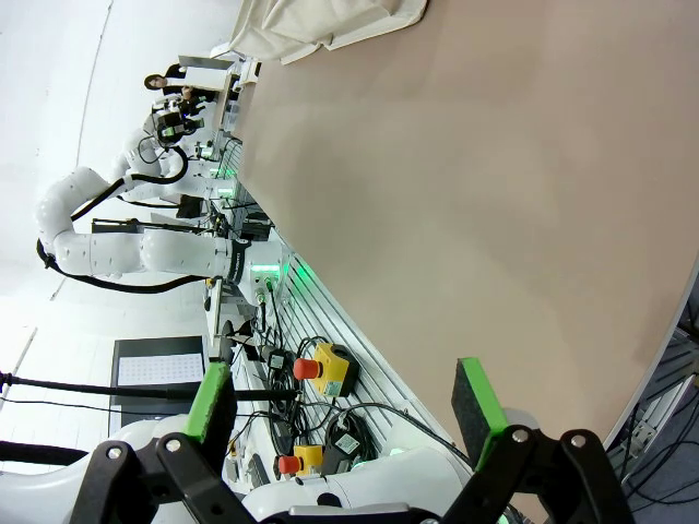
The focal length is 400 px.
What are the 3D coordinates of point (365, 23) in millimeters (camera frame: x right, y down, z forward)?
(18, -291, 405)

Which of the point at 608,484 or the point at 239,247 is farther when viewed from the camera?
the point at 239,247

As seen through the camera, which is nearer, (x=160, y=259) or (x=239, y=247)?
(x=160, y=259)

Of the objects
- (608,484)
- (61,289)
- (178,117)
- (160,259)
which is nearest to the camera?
(608,484)

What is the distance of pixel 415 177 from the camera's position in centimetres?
34.0

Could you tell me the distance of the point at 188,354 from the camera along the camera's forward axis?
133.0cm

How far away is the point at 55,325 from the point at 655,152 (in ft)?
15.376

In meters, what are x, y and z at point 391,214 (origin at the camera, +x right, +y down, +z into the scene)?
(0.039, -0.052, 0.370)

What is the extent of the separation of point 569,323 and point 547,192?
7.9cm

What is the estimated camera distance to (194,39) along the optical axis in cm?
487.0

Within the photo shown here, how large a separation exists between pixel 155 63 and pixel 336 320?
5.789 meters

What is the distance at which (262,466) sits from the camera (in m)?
1.034

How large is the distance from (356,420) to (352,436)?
2.9 cm

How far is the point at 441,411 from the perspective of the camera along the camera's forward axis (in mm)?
280

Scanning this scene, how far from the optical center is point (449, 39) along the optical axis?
30.3 centimetres

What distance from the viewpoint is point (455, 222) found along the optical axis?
0.945 feet

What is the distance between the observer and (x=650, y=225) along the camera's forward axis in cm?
15.4

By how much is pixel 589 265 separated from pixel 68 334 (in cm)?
446.1

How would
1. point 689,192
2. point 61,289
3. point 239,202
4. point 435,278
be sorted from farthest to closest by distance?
point 61,289, point 239,202, point 435,278, point 689,192

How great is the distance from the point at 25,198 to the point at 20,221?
34.0 centimetres

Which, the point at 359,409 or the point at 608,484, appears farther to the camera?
the point at 359,409

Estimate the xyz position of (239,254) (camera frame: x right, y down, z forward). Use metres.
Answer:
(-0.303, -0.041, 1.058)

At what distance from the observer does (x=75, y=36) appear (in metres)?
4.017
